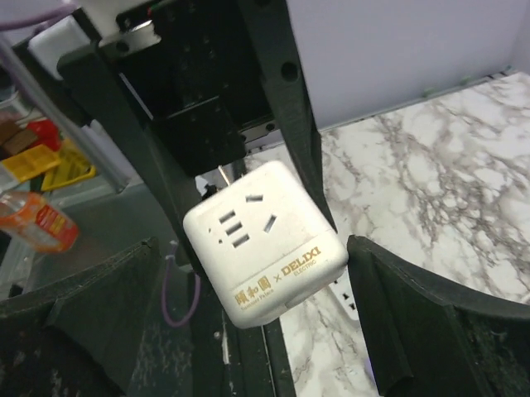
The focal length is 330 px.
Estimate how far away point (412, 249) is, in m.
0.56
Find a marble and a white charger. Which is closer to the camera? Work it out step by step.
Marble: at (427, 178), depth: about 64.6 cm
White charger: at (267, 248), depth: about 13.4 cm
Depths: 13.4 < 64.6
Answer: white charger
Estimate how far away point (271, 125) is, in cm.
20.6
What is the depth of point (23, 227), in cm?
65.9
